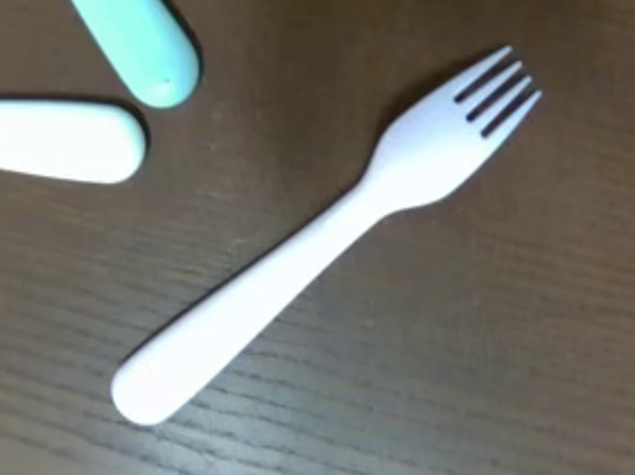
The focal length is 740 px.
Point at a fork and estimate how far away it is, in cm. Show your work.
Location: (444, 139)
Endpoints: (129, 419), (521, 70)
Apparent span = sqrt((521 - 129)^2 + (419 - 70)^2) = 525 px
Real span: about 16.0 cm
Depth = focal length * real span / apparent span = 740 * 16.0 / 525 = 22.6 cm
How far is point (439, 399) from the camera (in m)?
0.23
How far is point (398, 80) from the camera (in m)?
0.21
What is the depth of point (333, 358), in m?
0.23
